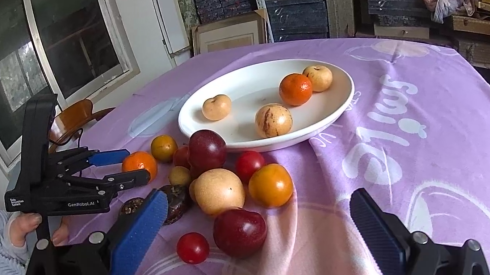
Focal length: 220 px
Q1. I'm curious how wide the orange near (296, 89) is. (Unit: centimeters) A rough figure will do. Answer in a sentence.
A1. Edge to edge, the orange near (296, 89) spans 5 cm.

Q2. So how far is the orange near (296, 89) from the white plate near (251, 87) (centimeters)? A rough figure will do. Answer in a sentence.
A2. The orange near (296, 89) and the white plate near (251, 87) are 13 cm apart.

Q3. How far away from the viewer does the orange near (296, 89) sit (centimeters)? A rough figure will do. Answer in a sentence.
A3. The orange near (296, 89) has a depth from the camera of 29 cm.

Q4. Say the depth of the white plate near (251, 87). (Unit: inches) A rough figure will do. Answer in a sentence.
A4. The z-distance from the camera to the white plate near (251, 87) is 16 in.

